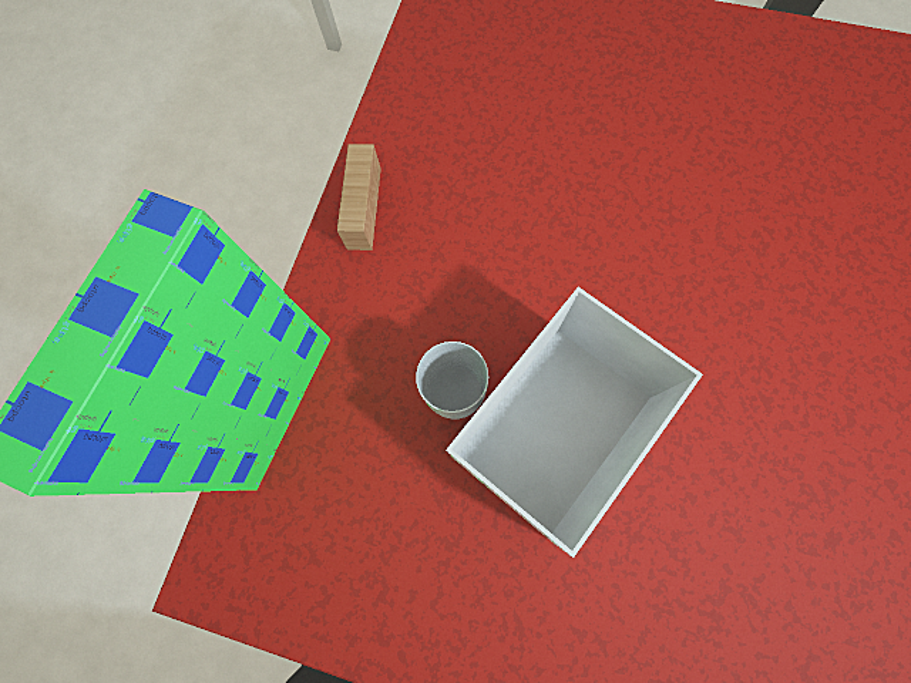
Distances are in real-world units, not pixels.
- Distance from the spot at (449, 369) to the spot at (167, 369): 0.237 m
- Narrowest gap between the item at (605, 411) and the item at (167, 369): 0.150 m
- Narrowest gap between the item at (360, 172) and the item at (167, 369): 0.092 m
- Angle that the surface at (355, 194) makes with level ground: 0 degrees
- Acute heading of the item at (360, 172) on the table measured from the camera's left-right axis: 87 degrees
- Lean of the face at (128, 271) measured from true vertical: 90 degrees
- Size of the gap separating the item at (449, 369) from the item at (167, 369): 0.104 m
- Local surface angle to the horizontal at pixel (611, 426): 0 degrees
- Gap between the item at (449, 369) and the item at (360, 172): 0.143 m
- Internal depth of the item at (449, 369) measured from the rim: 0.067 m
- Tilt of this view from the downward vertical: 16 degrees
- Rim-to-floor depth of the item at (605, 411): 0.097 m
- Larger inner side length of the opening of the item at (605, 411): 0.151 m
